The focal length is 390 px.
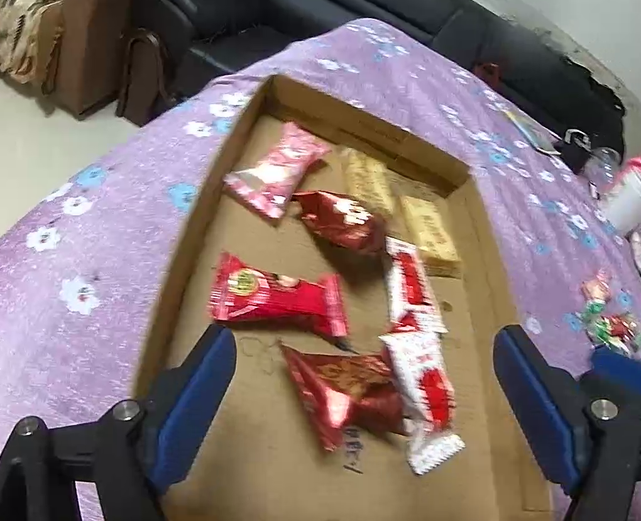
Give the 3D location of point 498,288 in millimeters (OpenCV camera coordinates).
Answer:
(129, 23, 262)

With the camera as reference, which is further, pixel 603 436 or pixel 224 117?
pixel 224 117

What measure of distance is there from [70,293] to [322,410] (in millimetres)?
131

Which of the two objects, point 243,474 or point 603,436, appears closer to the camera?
point 603,436

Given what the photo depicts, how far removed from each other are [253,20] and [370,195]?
4.417 ft

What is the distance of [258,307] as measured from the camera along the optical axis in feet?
0.60

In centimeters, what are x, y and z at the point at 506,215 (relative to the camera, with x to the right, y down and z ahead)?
(20.2, -4.7, 38.4)

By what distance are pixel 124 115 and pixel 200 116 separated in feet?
4.35

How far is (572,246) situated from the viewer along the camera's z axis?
41.5 cm

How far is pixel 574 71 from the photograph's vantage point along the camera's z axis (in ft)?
4.24

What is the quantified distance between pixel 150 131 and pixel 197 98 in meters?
0.07

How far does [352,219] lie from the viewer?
22.5 cm

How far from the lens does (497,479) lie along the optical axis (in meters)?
0.19

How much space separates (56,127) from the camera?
114.0 centimetres

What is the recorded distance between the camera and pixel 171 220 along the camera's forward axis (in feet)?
0.69

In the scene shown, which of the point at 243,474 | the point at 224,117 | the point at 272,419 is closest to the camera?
the point at 243,474

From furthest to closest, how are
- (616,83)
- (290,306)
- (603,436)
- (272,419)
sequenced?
(616,83) > (290,306) > (272,419) > (603,436)

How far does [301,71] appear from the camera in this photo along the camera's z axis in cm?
38.5

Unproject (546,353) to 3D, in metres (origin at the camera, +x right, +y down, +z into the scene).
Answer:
(0.188, 0.084, 0.282)

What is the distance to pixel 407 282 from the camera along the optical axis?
0.794 ft

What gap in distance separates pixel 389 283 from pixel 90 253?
0.18 meters

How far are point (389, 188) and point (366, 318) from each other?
0.418 ft
